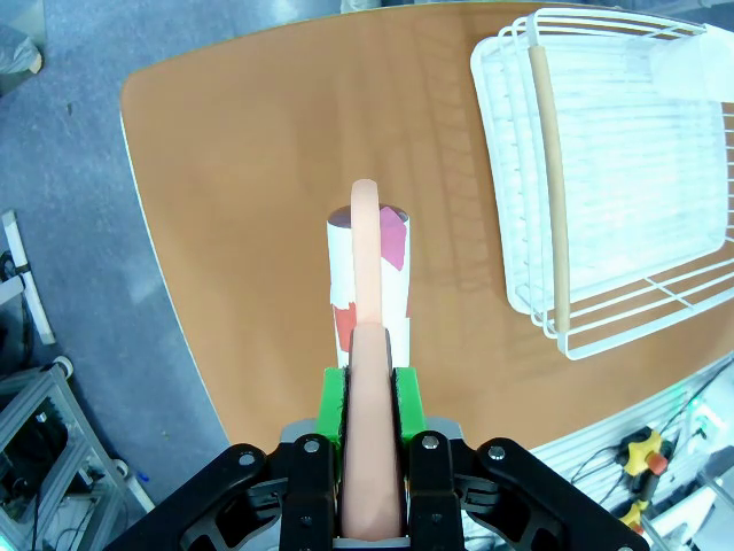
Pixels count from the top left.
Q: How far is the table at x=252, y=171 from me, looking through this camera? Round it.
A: The table at x=252, y=171 appears at a camera distance of 0.39 meters.
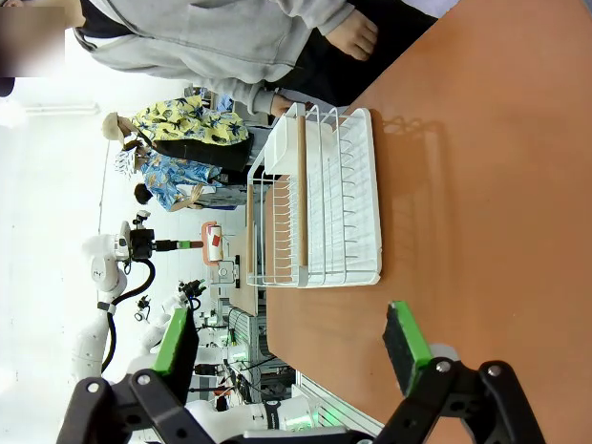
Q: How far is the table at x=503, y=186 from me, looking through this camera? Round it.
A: The table at x=503, y=186 appears at a camera distance of 0.33 meters.
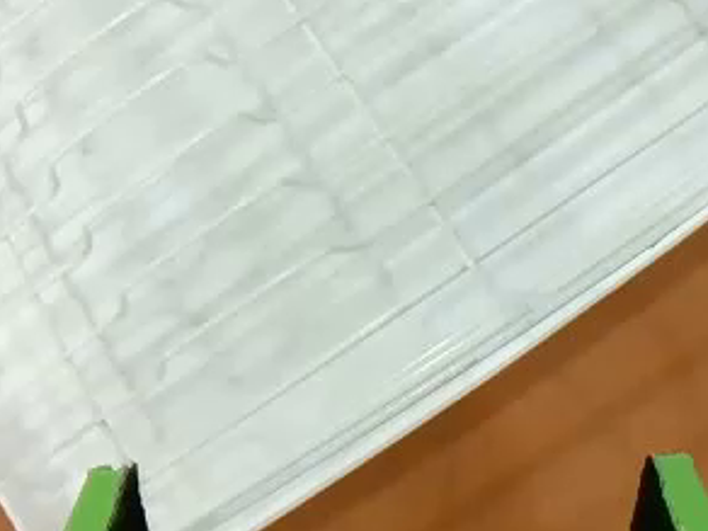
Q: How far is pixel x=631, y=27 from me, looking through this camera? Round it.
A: Pixel x=631, y=27 appears at a camera distance of 0.29 meters.
